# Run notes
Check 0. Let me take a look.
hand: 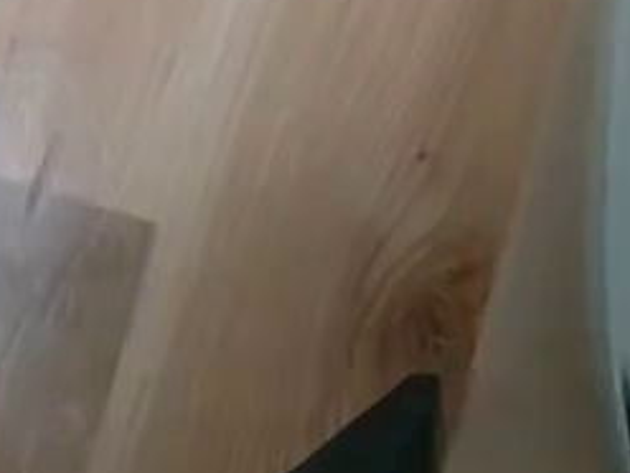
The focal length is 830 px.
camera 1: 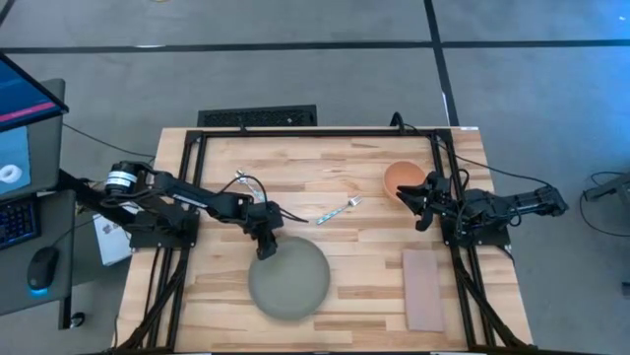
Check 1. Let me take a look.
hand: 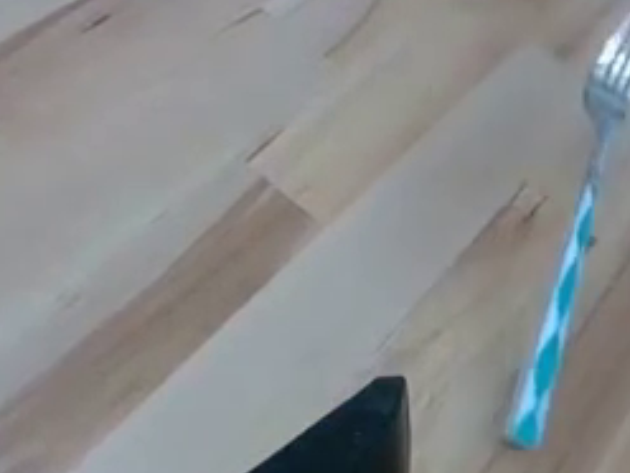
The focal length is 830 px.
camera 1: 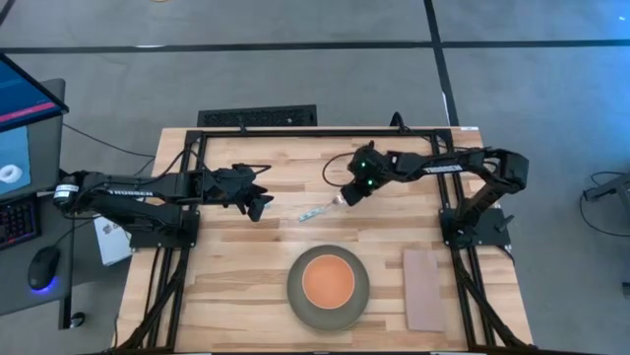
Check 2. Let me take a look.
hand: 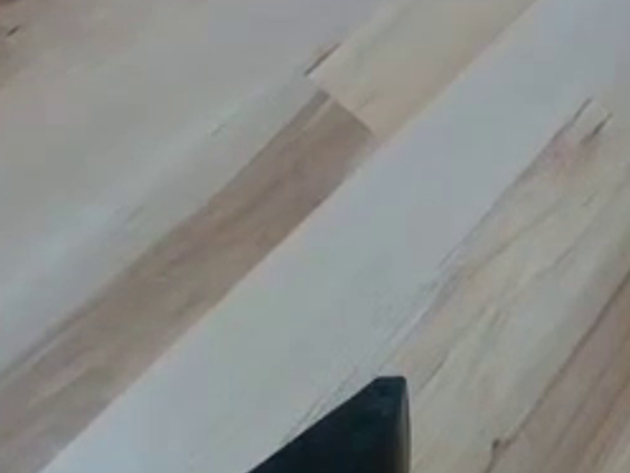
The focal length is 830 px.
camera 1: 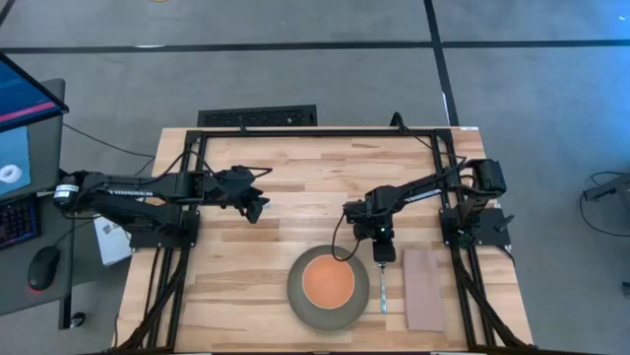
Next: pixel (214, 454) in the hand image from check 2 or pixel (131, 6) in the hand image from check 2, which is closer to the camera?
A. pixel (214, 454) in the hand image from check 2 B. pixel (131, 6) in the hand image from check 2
A
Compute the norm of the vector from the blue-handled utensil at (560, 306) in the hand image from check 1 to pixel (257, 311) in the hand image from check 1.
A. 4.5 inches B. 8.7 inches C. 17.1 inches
A
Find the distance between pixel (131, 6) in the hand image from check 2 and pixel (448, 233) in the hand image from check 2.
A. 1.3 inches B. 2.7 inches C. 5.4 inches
C
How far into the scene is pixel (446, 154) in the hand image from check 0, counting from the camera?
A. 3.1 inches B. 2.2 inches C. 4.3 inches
C
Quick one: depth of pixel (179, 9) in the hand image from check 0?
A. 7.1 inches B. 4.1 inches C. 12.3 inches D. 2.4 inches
B
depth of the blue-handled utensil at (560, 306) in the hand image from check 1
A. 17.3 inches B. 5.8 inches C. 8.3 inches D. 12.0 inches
D
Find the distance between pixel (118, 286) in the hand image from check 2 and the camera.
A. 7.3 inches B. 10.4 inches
B
